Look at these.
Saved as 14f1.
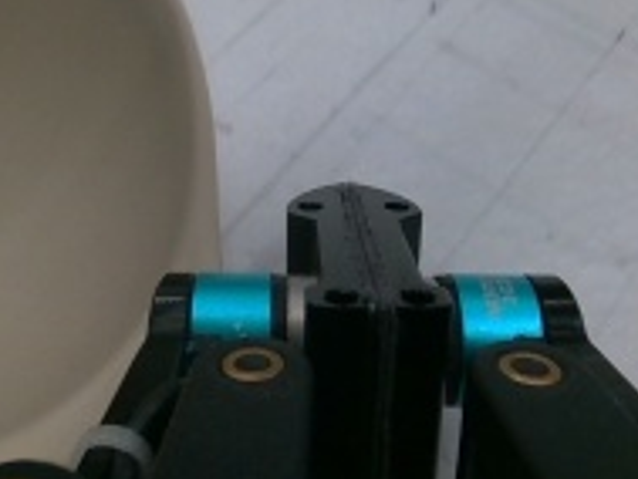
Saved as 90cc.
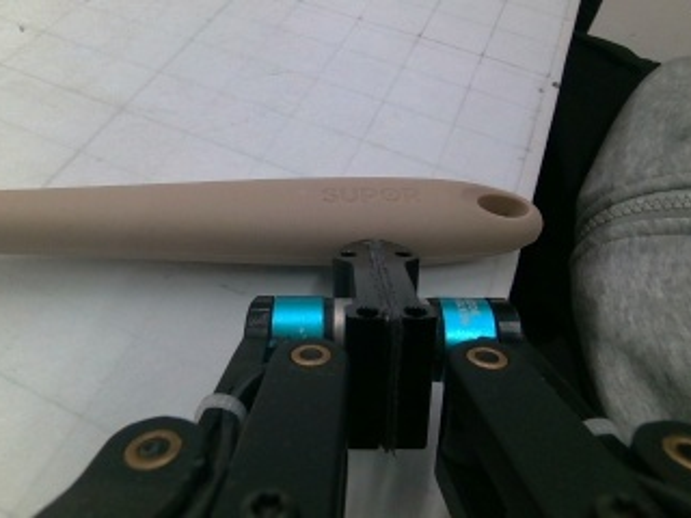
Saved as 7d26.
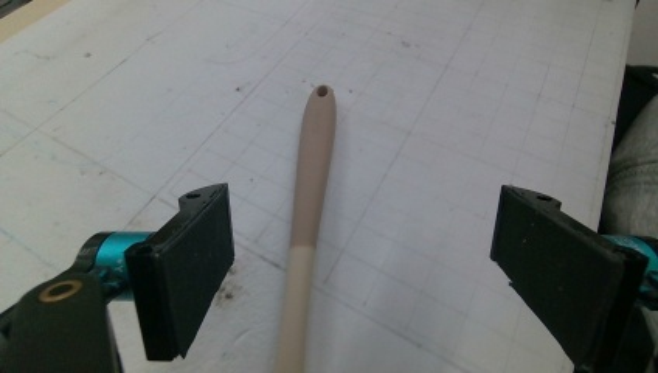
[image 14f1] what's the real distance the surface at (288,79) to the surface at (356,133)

The Euclidean distance from the surface at (288,79) to the surface at (356,133) measures 1.7 centimeters.

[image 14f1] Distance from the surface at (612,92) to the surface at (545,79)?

In the real scene, the surface at (545,79) and the surface at (612,92) are separated by 1.1 centimeters, point to point.

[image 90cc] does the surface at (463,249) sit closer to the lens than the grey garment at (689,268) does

Yes.

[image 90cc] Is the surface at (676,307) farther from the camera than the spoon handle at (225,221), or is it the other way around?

Out of the surface at (676,307) and the spoon handle at (225,221), the one further from the camera is the surface at (676,307).

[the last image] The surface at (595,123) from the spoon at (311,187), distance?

The real-world distance between the surface at (595,123) and the spoon at (311,187) is approximately 20.6 centimeters.

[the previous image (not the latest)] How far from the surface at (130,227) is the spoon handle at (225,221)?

From the spoon handle at (225,221) to the surface at (130,227) it is 2.4 centimeters.

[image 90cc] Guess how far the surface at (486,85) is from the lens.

Judging by eye, the surface at (486,85) is 16.1 centimeters from the camera.

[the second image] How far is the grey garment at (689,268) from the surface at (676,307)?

The real-world distance between the grey garment at (689,268) and the surface at (676,307) is approximately 2.0 centimeters.

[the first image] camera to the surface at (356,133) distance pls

The surface at (356,133) lies at roughly 12.4 centimeters from the camera.

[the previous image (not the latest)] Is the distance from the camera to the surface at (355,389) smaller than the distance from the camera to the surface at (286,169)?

Yes.

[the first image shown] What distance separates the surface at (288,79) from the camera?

The z-distance from the camera to the surface at (288,79) is 12.9 centimeters.

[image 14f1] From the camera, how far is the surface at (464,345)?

The surface at (464,345) appears at a camera distance of 7.9 centimeters.

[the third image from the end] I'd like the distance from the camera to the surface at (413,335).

The estimated depth of the surface at (413,335) from the camera is 7.5 centimeters.

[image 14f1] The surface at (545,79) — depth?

Relative to the camera, the surface at (545,79) sits at a depth of 12.7 centimeters.

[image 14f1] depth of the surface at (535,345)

Seen from the camera, the surface at (535,345) lies at a depth of 7.5 centimeters.

